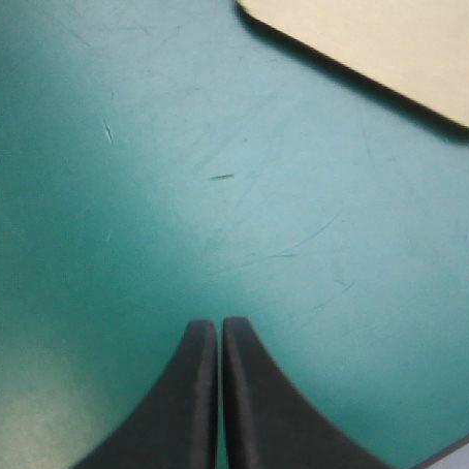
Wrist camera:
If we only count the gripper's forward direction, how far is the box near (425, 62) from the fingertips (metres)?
0.13 m
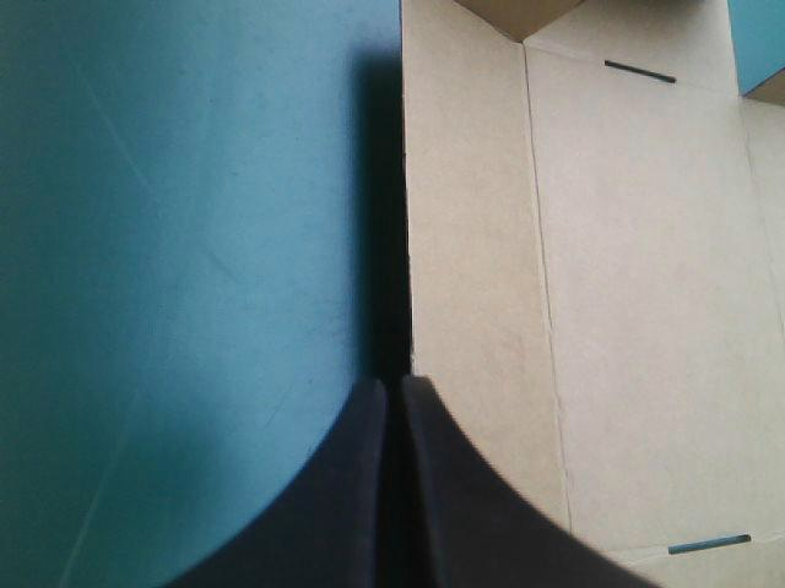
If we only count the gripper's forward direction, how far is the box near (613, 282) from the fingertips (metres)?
0.21 m
